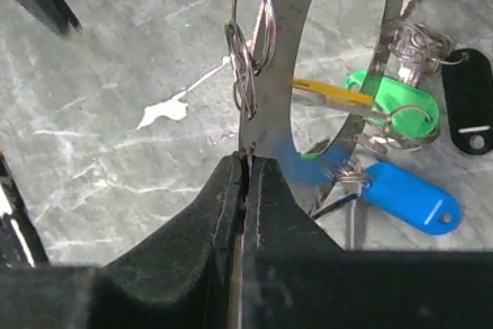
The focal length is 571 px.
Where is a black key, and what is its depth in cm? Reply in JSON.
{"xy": [470, 101], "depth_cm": 25.8}
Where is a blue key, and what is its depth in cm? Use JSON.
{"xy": [410, 197], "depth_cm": 25.6}
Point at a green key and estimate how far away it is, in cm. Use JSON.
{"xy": [391, 101], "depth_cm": 26.7}
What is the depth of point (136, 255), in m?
0.085
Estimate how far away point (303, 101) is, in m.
0.287
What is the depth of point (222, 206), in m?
0.106
